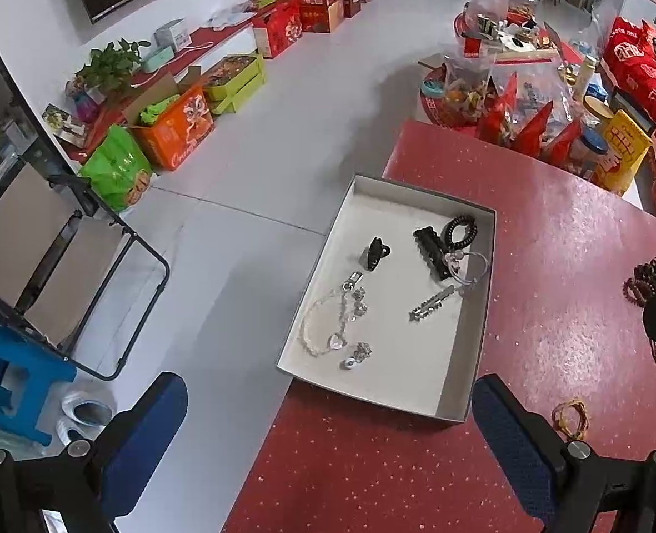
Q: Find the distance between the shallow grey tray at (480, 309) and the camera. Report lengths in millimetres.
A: 380 millimetres.
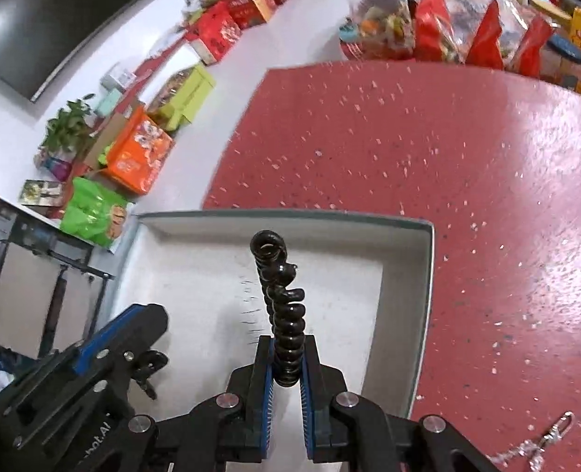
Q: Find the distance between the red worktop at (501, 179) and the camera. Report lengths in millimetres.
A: 154 millimetres.
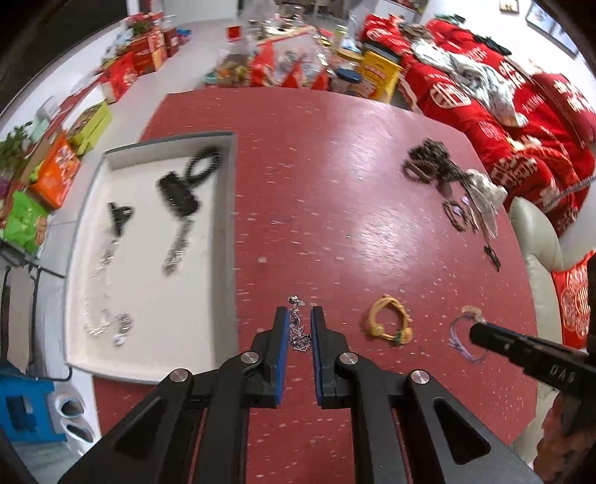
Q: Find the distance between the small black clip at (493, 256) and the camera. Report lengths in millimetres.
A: 301 millimetres.
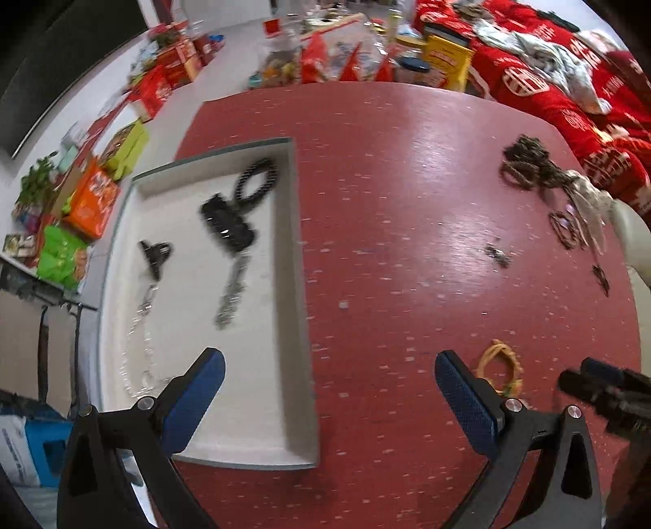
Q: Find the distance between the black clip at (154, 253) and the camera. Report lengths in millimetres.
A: 199 millimetres.
